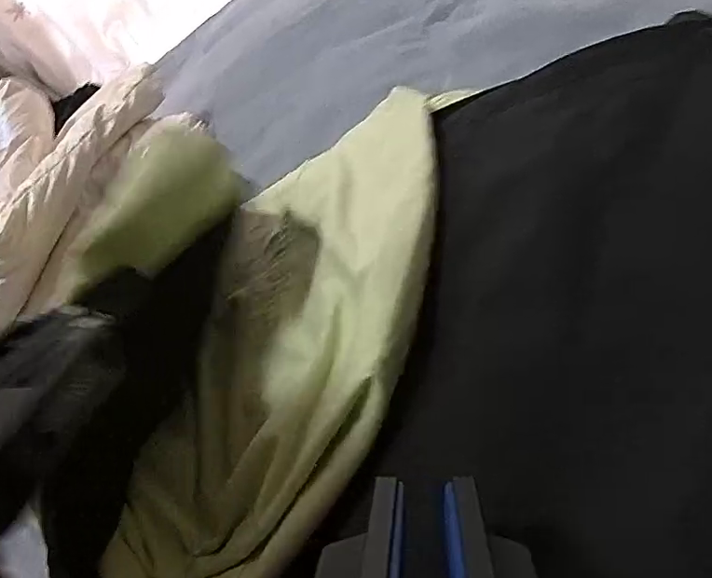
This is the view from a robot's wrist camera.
How far are pixel column 513, row 475 and pixel column 91, row 243 from each other, in meters?
about 0.188 m
Would pixel column 22, row 10 be farther from the viewpoint than pixel column 653, row 379?
yes
Depth to pixel column 38, row 574, please. In meters, please.
about 0.292 m
Guess how far pixel column 417, row 367 is from the lens. In meters, please.
about 0.191 m
